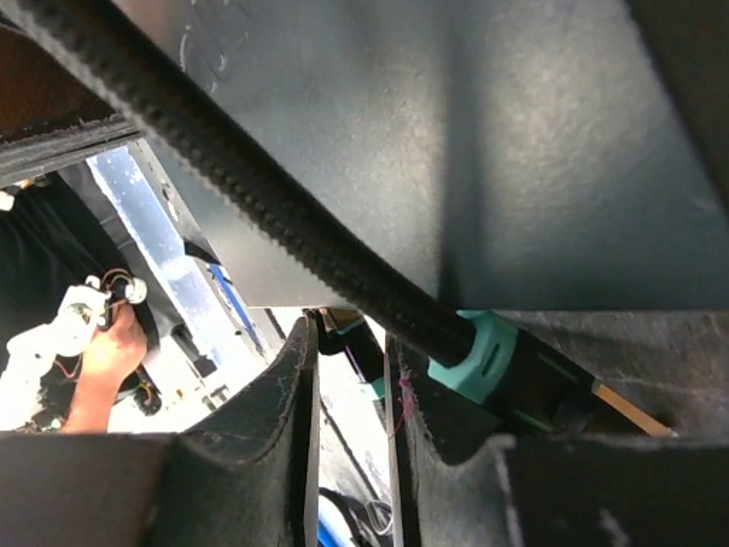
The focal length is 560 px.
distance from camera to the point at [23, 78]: 108 millimetres
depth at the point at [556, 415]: 86 millimetres
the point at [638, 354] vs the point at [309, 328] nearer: The point at [638, 354]
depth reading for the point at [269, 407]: 88 millimetres
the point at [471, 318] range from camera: 86 millimetres
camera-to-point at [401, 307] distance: 77 millimetres
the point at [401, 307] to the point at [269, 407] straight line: 28 millimetres
